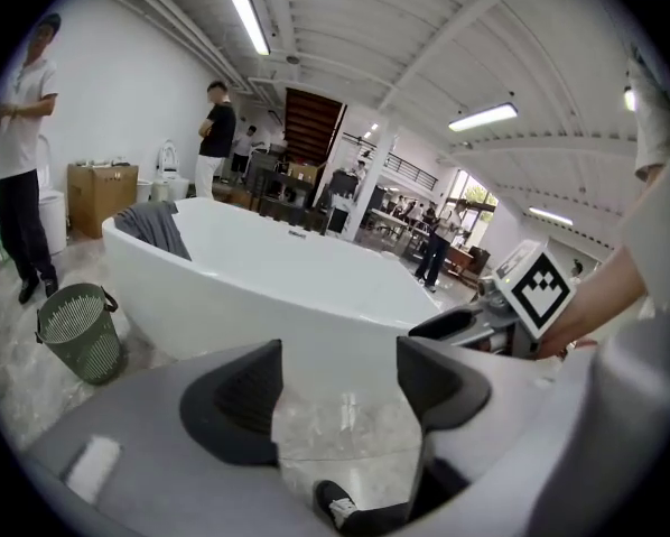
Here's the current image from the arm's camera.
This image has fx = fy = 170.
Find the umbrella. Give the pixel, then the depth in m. I can't spot any umbrella.
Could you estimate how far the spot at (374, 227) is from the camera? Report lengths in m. 3.90 meters, roughly.
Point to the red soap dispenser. This photo doesn't show any red soap dispenser.
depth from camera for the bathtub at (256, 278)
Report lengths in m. 1.02 meters.
